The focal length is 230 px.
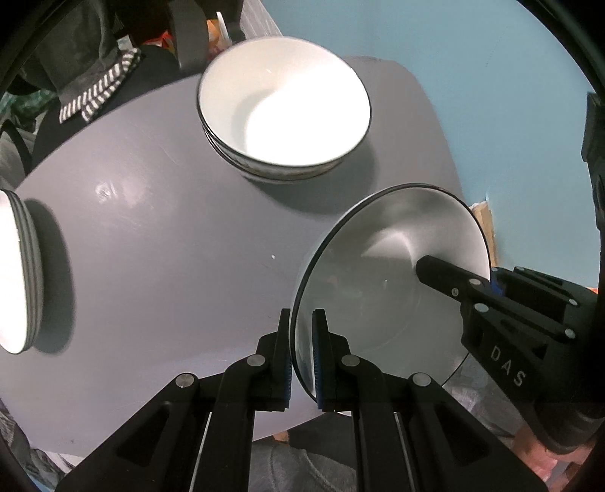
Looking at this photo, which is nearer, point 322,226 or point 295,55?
point 295,55

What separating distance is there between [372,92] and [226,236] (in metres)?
0.222

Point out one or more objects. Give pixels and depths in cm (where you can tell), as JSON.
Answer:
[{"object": "grey table", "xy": [159, 265], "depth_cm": 16.4}, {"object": "blue wall", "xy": [491, 94]}]

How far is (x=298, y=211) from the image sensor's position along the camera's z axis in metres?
0.194

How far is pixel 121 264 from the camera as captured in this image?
0.504 ft

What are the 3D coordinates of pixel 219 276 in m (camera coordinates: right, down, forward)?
(-0.065, 0.018, 0.179)

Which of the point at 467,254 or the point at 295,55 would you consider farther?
the point at 295,55

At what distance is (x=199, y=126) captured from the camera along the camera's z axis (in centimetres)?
16.5

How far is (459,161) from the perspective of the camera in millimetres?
241

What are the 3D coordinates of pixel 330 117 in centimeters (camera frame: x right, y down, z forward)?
(2.3, -10.9, 16.1)

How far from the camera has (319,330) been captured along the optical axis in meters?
0.098

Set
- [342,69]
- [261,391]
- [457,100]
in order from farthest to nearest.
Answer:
[457,100] → [342,69] → [261,391]

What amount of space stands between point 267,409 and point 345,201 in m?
0.179

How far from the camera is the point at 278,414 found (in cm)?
19.7

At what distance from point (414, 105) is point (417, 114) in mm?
15

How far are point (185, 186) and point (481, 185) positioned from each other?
0.336 m

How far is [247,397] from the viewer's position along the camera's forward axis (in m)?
0.061

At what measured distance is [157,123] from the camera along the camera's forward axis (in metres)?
0.154
